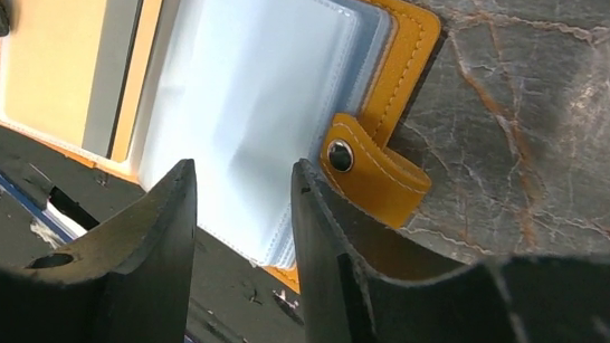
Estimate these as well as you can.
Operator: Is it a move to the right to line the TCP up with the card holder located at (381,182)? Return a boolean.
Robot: True
